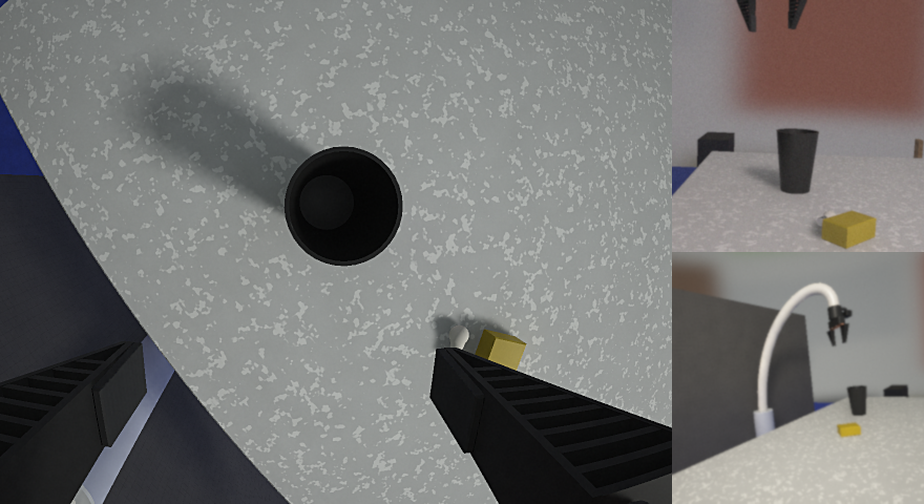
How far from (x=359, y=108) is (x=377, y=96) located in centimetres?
2.0

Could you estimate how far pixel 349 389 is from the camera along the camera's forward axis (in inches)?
15.97

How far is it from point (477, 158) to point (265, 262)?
0.218m

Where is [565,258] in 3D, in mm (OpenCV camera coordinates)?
(240, 7, 418)

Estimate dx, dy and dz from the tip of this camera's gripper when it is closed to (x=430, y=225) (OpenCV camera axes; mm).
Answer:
(98, -55, 287)

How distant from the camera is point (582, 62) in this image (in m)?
0.393

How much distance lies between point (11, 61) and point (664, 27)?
750 millimetres

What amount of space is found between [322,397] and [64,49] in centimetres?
41.4

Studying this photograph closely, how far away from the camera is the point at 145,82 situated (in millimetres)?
343

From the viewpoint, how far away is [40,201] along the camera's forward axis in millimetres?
766

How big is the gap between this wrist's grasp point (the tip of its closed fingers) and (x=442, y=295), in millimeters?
318

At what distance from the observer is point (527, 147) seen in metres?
0.396

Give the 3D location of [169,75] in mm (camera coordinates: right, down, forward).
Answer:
(-144, -156, 345)

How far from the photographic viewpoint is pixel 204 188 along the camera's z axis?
36.3 cm

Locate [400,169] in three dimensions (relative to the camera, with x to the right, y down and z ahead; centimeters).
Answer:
(5.8, -7.3, 38.3)

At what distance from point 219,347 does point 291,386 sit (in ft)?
0.253

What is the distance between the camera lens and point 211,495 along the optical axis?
2.388 feet

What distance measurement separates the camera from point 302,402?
401mm

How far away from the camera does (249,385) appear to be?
1.288 feet

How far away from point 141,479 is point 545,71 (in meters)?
0.766
